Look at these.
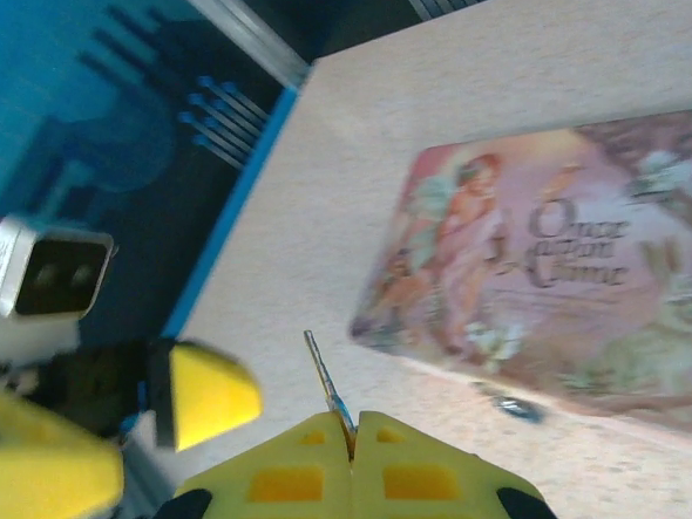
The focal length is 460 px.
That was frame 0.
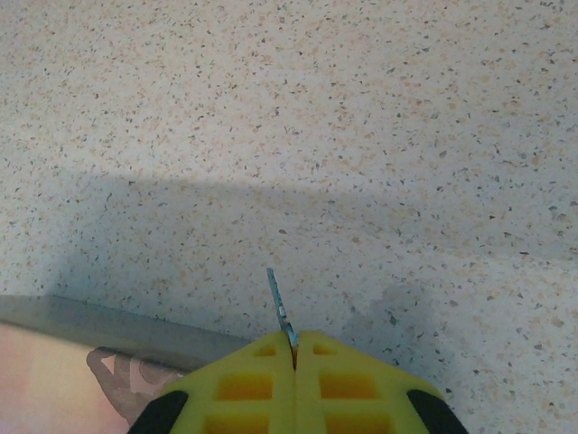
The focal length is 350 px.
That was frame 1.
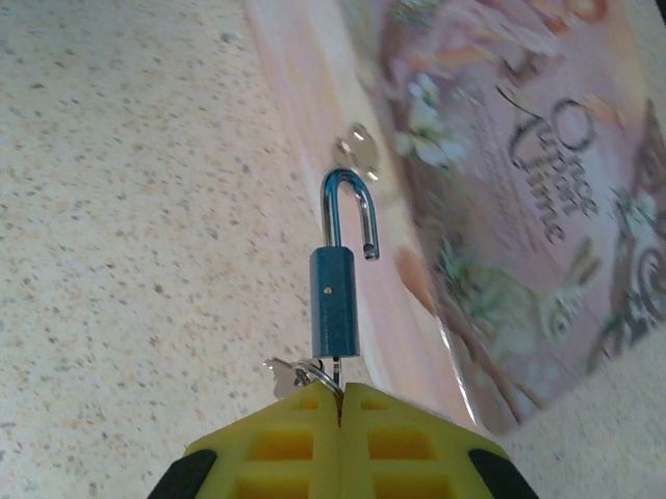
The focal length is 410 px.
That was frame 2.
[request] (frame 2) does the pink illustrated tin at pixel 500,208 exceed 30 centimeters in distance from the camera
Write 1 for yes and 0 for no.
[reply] 0
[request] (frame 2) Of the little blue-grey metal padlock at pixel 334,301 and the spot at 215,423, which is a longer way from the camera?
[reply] the spot at 215,423
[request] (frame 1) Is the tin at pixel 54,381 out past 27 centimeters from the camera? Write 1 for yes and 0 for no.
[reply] 0
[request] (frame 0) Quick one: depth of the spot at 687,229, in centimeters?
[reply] 23.2 centimeters
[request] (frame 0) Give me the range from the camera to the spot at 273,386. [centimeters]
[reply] 52.4 centimeters
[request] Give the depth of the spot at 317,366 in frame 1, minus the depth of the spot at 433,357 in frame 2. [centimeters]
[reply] -8.8 centimeters
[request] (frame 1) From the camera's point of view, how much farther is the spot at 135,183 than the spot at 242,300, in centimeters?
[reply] 3.8 centimeters
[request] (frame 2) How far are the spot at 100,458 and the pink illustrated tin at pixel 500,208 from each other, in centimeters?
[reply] 20.1 centimeters
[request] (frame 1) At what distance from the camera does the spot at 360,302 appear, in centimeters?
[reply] 17.3 centimeters
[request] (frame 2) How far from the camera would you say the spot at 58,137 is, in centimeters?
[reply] 18.1 centimeters
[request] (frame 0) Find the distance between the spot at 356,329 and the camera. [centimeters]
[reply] 35.3 centimeters
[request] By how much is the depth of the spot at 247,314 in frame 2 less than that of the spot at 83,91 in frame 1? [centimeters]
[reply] 5.5 centimeters
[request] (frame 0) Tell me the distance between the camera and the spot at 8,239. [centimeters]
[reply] 19.4 centimeters
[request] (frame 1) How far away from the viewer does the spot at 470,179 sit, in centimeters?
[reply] 17.1 centimeters
